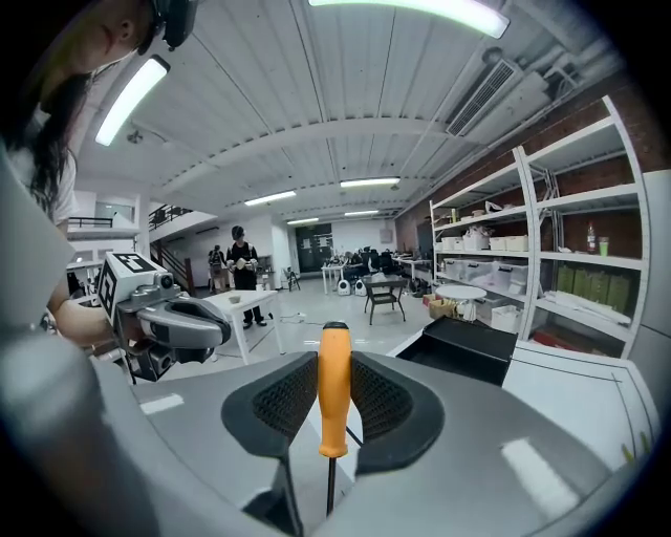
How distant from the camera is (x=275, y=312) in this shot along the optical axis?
1680 millimetres

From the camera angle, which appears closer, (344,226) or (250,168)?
(250,168)

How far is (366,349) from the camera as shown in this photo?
1.73 meters

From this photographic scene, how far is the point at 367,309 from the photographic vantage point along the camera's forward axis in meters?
3.00

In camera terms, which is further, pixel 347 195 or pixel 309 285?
pixel 309 285

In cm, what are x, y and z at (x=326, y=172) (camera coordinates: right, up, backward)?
(-16.3, 219.0, -314.9)

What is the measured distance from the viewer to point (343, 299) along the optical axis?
3796 mm

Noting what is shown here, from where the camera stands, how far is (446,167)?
110.23 inches

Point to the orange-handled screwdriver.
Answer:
(333, 383)

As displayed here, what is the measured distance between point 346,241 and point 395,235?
1.94m

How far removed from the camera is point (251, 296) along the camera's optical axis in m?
1.54

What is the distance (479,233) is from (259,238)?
5782mm

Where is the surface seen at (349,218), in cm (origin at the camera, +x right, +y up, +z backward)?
(54.5, 186.1, -534.8)

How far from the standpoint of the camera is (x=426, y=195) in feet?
12.51

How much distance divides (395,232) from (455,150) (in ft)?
11.82

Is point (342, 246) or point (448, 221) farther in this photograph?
point (342, 246)

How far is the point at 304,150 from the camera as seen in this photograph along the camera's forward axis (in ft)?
7.49

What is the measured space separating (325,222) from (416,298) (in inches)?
149.34
